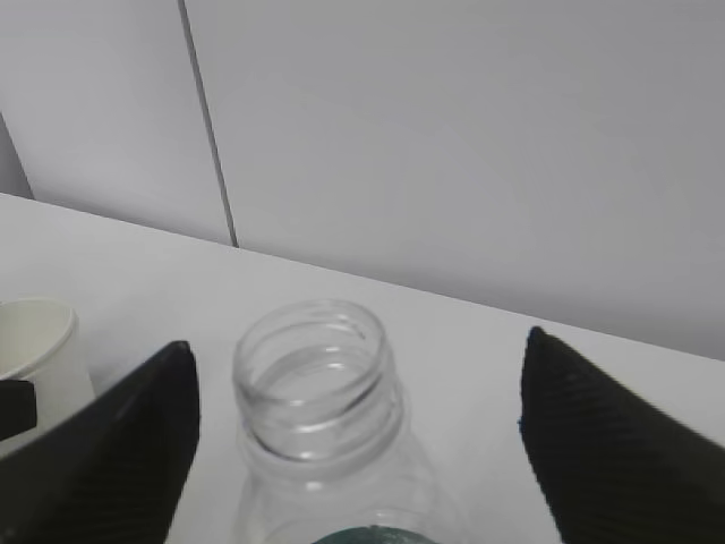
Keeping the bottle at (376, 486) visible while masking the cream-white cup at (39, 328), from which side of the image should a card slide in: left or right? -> left
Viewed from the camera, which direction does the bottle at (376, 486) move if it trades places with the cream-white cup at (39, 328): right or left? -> left
